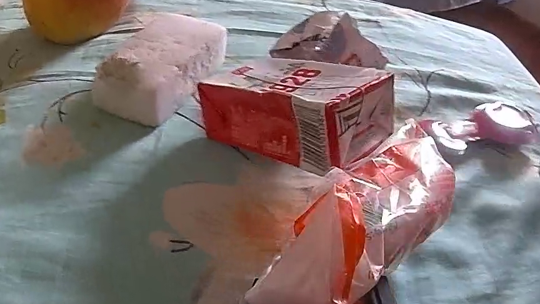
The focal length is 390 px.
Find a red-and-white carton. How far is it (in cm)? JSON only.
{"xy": [316, 117], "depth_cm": 14.2}
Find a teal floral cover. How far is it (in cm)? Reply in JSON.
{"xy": [10, 241], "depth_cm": 12.4}
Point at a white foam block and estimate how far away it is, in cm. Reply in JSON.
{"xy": [143, 83], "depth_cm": 17.2}
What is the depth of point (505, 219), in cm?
19.6
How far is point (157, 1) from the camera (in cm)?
28.0
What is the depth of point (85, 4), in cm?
20.0
